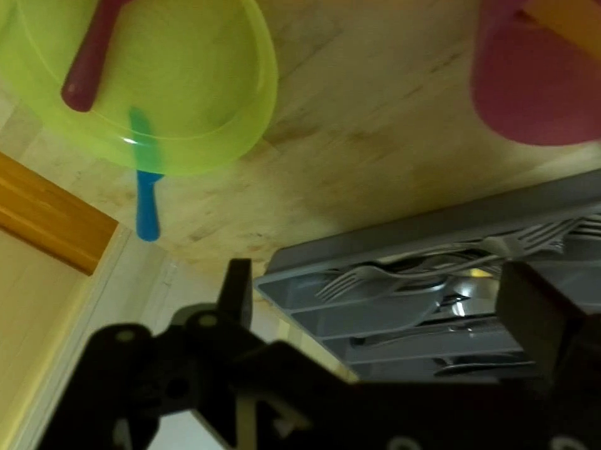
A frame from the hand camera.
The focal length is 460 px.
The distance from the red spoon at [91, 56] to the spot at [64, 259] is 2630 millimetres.
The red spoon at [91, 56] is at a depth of 294 millimetres.
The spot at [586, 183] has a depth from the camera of 311 millimetres.
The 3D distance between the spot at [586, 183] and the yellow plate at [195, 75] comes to 269 millimetres.
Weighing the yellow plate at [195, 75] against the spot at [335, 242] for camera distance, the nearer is the yellow plate at [195, 75].
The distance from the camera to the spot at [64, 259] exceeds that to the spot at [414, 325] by 2141 millimetres.
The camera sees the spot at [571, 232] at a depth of 331 millimetres.
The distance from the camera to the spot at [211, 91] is 310 millimetres.
